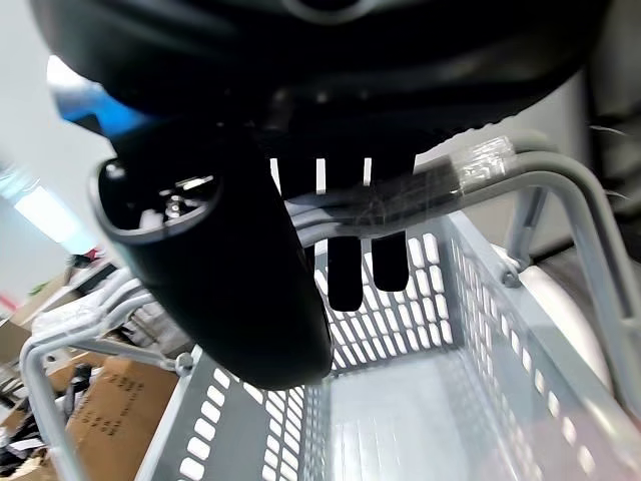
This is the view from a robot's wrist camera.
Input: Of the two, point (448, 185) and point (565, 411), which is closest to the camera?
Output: point (448, 185)
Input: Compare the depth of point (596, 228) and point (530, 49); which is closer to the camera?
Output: point (530, 49)
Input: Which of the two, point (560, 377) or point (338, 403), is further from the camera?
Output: point (338, 403)
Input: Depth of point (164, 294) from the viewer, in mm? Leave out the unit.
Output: 61
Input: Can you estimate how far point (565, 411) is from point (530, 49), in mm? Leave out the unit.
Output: 173
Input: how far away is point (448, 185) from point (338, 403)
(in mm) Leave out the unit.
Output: 394
